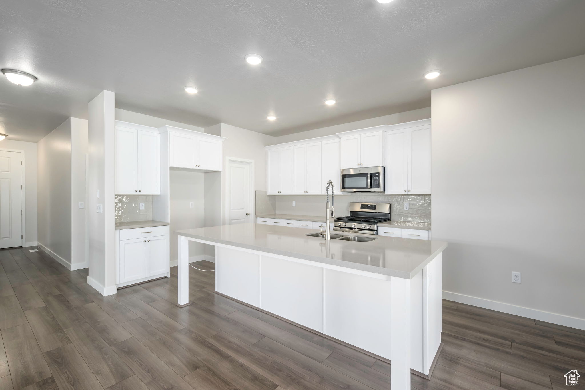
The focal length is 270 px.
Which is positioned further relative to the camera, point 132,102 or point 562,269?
point 132,102

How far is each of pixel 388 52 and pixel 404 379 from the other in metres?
2.53

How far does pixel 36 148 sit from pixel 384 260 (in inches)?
333

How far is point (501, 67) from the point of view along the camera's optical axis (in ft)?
9.09

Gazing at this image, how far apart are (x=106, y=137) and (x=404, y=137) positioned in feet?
13.3

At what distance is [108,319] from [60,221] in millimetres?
3528

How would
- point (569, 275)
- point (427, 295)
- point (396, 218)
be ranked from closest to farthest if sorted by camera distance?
point (427, 295) → point (569, 275) → point (396, 218)

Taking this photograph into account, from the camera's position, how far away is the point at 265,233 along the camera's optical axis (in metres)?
2.84

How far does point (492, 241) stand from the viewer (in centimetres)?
300

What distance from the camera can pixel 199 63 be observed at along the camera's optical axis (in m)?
2.68

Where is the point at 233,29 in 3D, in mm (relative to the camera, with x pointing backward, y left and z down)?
(-2141, 465, -1301)

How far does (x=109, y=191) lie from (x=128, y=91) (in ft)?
4.26

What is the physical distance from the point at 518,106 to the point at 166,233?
4764mm

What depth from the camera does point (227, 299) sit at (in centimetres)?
326

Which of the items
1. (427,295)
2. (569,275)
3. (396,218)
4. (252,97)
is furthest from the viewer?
(396,218)

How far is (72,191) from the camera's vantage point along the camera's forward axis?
15.2 feet

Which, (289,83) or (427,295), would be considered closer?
(427,295)

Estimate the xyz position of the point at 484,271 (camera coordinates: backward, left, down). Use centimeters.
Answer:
(-305, -216, 86)

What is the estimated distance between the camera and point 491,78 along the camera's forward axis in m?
2.97

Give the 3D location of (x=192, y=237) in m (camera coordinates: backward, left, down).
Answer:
(-2.88, 1.06, 0.45)

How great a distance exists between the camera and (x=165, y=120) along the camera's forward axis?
4824 mm

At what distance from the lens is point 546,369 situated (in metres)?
1.97

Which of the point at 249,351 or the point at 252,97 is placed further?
the point at 252,97
